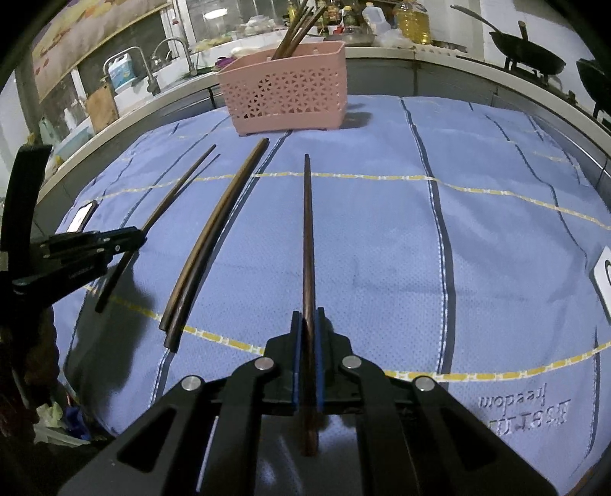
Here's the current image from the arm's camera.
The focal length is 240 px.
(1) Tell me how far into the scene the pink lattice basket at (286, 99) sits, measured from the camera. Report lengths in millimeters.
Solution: The pink lattice basket at (286, 99) sits about 239 millimeters away.
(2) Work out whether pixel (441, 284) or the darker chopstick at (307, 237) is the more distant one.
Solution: The darker chopstick at (307, 237).
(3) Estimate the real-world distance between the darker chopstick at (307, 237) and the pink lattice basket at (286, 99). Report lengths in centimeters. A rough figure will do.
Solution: It's about 20 centimeters.
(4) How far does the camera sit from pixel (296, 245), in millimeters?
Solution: It's about 160 millimeters away.
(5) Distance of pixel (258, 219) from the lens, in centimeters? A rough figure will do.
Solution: 18 centimeters, roughly.
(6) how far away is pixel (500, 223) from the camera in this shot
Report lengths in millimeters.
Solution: The camera is 140 millimeters from pixel (500, 223).
